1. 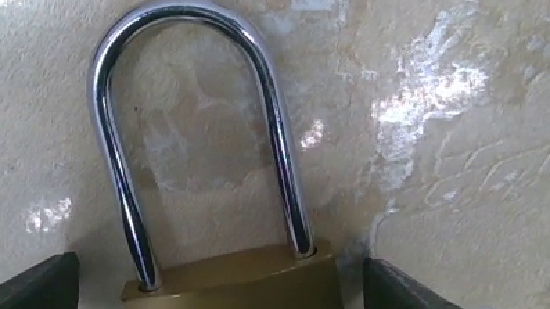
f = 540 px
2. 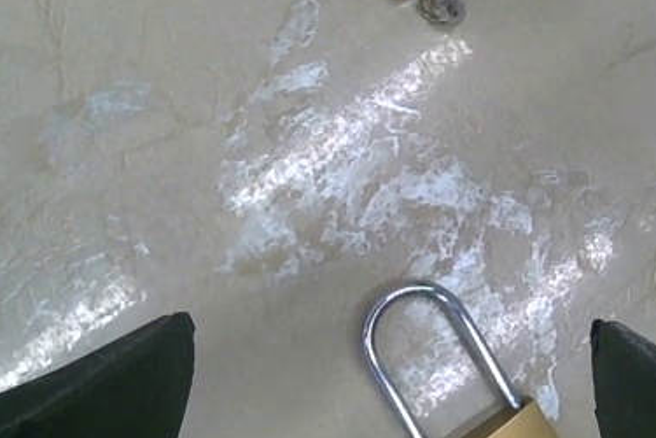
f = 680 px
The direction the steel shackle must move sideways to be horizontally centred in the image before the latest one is right.
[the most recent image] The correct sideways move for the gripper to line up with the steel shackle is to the right.
